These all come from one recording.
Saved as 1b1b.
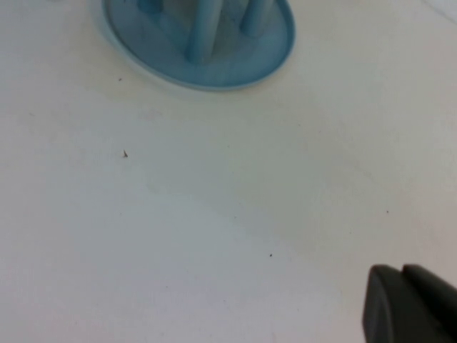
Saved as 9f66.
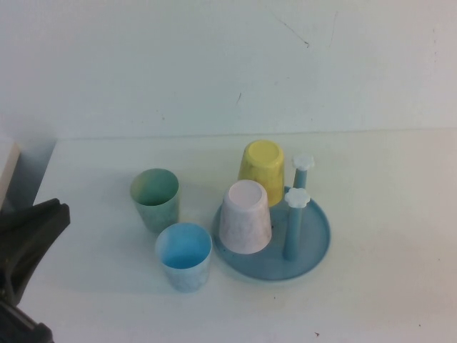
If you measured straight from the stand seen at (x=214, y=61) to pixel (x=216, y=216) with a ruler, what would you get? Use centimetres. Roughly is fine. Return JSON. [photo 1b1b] {"estimate_cm": 15}
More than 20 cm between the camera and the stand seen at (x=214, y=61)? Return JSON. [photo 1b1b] {"estimate": true}
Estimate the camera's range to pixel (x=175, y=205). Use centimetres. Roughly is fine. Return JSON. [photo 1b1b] {"estimate_cm": 34}
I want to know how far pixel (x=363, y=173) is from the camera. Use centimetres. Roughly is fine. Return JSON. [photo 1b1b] {"estimate_cm": 40}
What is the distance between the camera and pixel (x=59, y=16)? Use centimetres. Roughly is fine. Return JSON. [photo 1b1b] {"estimate_cm": 39}
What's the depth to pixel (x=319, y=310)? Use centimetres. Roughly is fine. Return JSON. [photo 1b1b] {"estimate_cm": 33}
